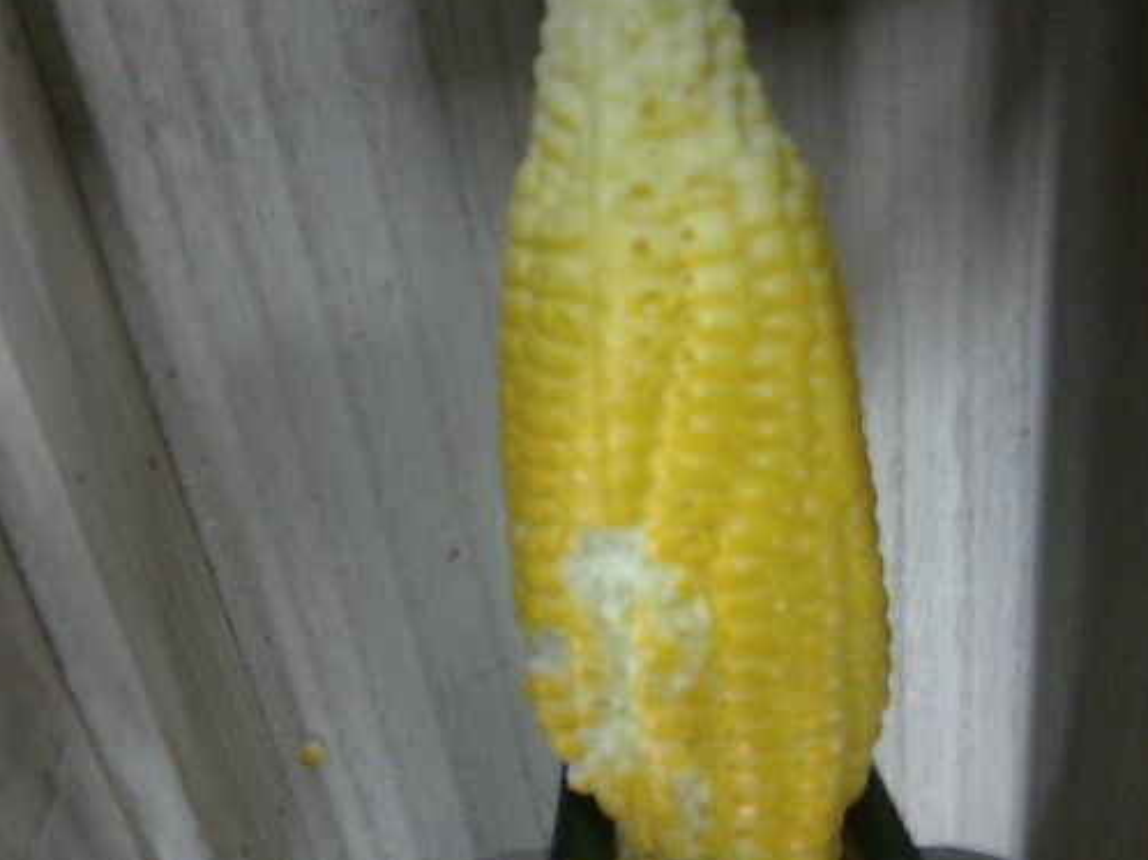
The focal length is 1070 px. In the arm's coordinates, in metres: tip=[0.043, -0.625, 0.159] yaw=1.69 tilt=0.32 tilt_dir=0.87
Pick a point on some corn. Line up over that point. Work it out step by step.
Corn: pixel (685, 483)
Going straight down, the gripper lands at: (713, 802)
Gap right in the picture ~ -0.010 m
Gap up in the picture ~ 0.063 m
Picture right, in the arm's axes = (cos(yaw), sin(yaw)) = (cos(1.69), sin(1.69)) = (-0.119, 0.993)
Picture up, in the arm's axes = (-sin(yaw), cos(yaw)) = (-0.993, -0.119)
Move = gap right * picture right + gap up * picture up = -0.010 * (-0.119, 0.993) + 0.063 * (-0.993, -0.119) = (-0.061, -0.017) m
Target = tip + move = (0.043, -0.625) + (-0.061, -0.017) = (-0.018, -0.642) m
Distance to move = sqrt((-0.061)**2 + (-0.017)**2) = 0.063 m
Already lined up (within 0.02 m)? 0.063 >= 0.02, so no
